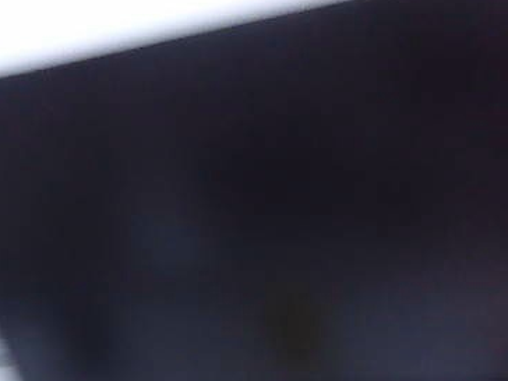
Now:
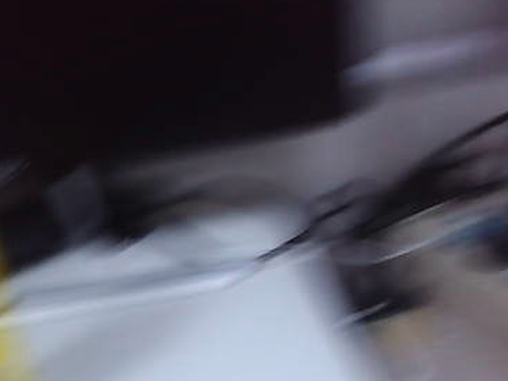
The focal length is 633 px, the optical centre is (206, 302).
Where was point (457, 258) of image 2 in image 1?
out of view
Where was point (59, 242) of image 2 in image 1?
out of view
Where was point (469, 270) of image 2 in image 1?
out of view
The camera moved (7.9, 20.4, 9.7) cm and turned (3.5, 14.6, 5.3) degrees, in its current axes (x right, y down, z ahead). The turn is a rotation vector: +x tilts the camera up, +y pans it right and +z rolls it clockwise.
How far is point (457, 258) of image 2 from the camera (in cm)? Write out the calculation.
Match in image 1: out of view, so can't triangulate
Depth ≈ 50.2 cm
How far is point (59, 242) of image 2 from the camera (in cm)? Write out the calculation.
Match in image 1: out of view, so can't triangulate
Depth ≈ 56.2 cm
